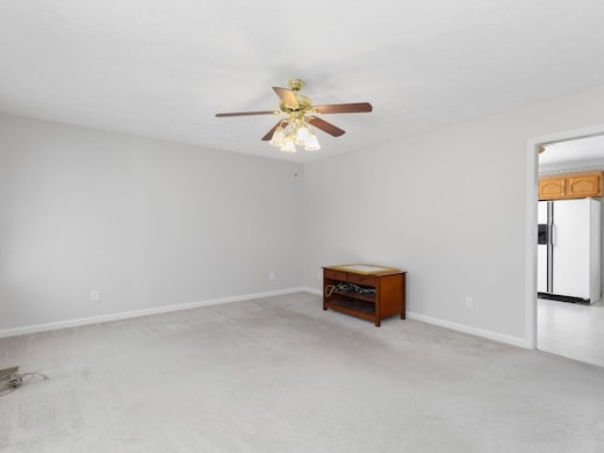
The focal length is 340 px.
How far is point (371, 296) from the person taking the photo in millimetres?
4492

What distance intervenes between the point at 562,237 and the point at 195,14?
6.08 m

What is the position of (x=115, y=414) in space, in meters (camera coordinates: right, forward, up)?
(-1.21, 2.33, -1.23)

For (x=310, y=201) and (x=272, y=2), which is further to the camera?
(x=310, y=201)

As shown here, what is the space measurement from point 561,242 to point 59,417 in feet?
21.9

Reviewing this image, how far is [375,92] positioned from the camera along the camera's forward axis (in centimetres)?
312

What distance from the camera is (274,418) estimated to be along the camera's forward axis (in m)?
2.20

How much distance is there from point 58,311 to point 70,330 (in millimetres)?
295

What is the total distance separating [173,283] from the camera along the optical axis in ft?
16.9

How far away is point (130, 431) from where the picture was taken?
83.5 inches

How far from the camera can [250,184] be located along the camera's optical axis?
19.3 feet

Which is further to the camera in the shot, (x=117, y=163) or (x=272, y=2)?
(x=117, y=163)

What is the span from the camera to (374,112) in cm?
363

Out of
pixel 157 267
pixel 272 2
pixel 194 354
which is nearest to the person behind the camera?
pixel 272 2

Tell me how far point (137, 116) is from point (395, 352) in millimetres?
3768

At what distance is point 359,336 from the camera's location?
381cm

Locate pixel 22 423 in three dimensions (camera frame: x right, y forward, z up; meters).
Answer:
(-1.73, 2.27, -1.23)

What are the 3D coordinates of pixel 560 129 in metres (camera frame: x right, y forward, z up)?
(2.44, 3.08, 0.91)

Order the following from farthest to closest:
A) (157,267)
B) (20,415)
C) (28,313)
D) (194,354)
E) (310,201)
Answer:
(310,201) > (157,267) > (28,313) > (194,354) > (20,415)

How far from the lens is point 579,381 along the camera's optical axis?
2.55m

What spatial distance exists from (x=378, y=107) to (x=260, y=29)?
1.66 meters

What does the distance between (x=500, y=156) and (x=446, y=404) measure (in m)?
2.63

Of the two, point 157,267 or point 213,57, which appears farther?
point 157,267
